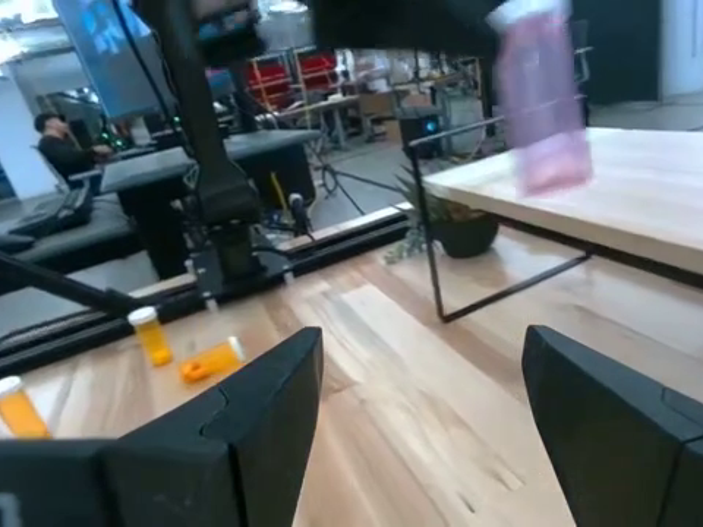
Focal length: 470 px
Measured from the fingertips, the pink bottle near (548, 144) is 0.090 m away.
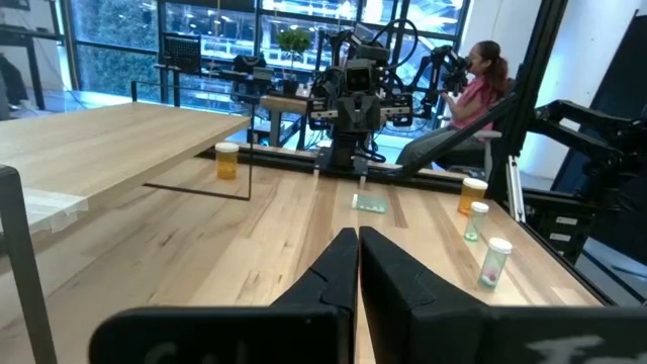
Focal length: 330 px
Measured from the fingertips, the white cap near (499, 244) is 0.367 m away.
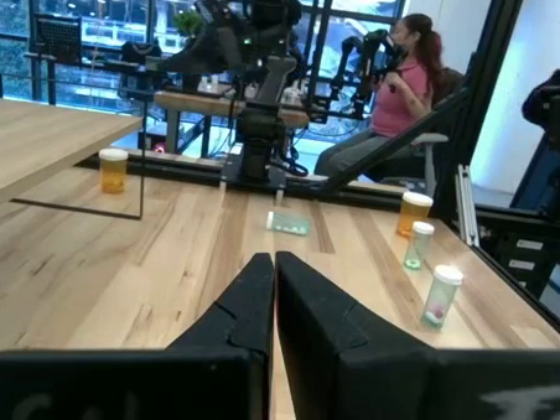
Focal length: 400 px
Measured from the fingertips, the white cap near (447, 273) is 0.367 m away.
